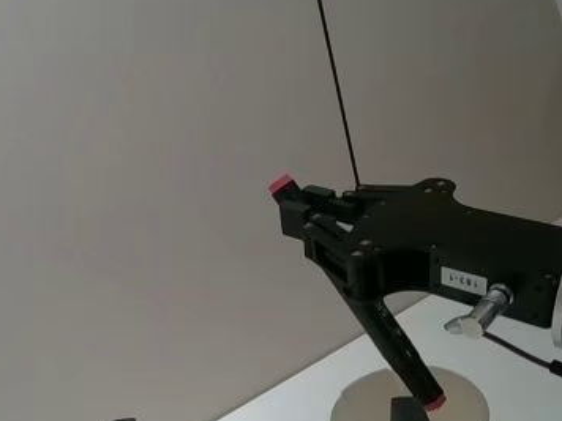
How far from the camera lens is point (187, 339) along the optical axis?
489mm

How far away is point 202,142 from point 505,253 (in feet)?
0.905

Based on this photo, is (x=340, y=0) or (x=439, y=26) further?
(x=439, y=26)

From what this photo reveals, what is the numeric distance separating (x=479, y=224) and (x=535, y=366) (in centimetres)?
30.7

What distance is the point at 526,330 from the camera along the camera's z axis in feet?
1.830

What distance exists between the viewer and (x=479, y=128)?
0.637 m

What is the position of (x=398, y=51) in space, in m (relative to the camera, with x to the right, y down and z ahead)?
(0.103, -0.141, 0.563)

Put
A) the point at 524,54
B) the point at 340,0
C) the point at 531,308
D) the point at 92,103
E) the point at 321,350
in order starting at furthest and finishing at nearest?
the point at 524,54
the point at 321,350
the point at 340,0
the point at 92,103
the point at 531,308

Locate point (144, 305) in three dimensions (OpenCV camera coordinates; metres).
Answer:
(-0.103, 0.072, 0.463)

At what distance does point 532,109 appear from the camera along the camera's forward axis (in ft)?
2.216

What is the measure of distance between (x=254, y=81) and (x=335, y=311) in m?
0.224

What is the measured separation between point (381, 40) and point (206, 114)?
0.182m

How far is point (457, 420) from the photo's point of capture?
34.3 centimetres

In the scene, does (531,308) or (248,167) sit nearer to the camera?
(531,308)

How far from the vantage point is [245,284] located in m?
0.512

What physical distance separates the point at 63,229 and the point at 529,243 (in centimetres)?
30.0

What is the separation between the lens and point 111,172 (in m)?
0.431

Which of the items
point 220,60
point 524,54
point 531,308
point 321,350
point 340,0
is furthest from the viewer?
point 524,54

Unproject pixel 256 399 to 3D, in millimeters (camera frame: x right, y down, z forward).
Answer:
(-21, 162, 529)

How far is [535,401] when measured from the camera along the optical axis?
476 millimetres

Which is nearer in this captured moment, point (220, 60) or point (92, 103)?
point (92, 103)

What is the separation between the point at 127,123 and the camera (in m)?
0.433

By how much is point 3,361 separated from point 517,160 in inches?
21.16
